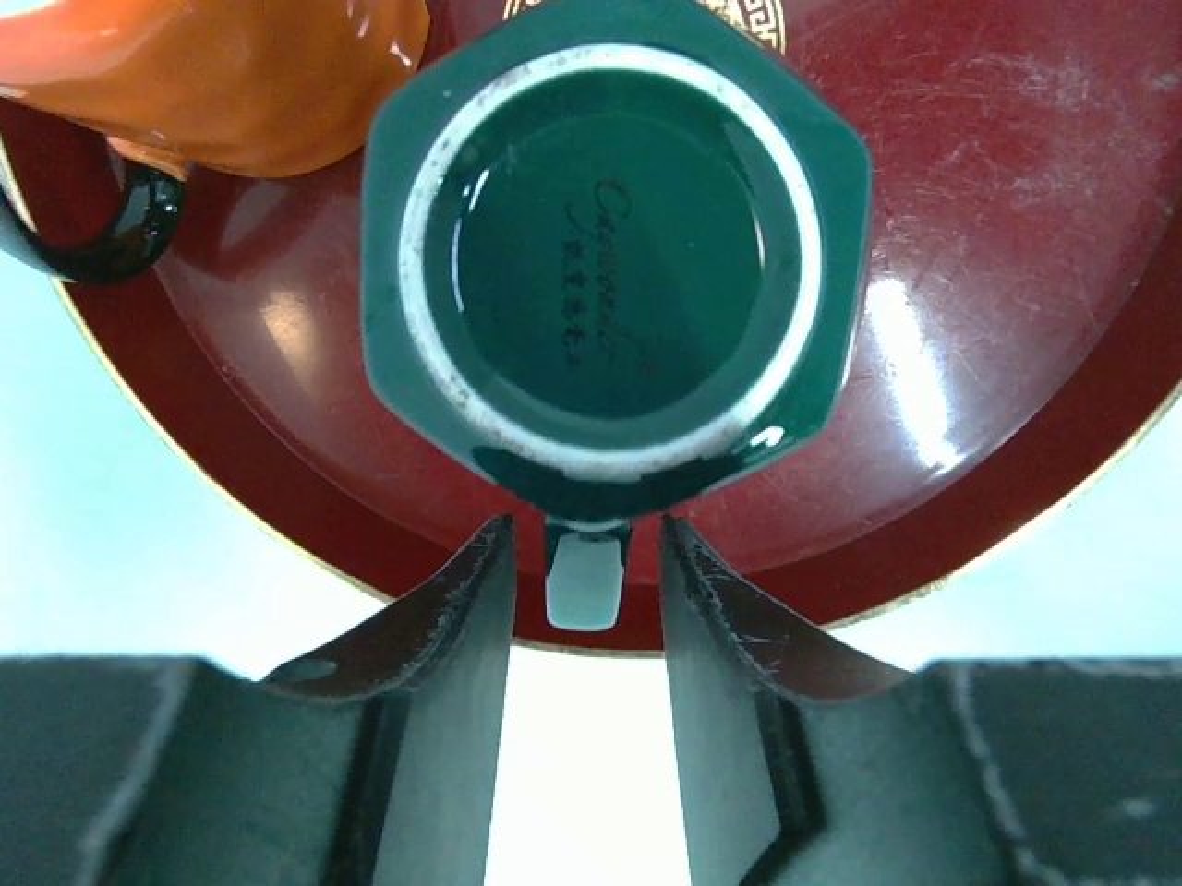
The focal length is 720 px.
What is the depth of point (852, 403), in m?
0.190
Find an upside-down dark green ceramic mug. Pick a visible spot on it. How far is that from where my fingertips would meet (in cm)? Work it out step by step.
Where the fingertips would meet: at (584, 524), depth ≈ 14.9 cm
Upside-down dark green ceramic mug: at (619, 279), depth ≈ 10.5 cm
Ahead = object depth − fingertip depth = 10.5 − 14.9 = -4.4 cm
Right of the fingertips ≈ 0.6 cm
Down from the fingertips ≈ -4.1 cm
Straight-line distance = √(ahead² + right² + down²) = √((-4.4)² + 0.6² + (-4.1)²) = 6.0 cm
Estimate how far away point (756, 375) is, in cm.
10.4
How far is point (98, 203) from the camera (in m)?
0.174
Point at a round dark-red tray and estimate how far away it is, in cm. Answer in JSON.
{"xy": [1009, 370], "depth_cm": 18.5}
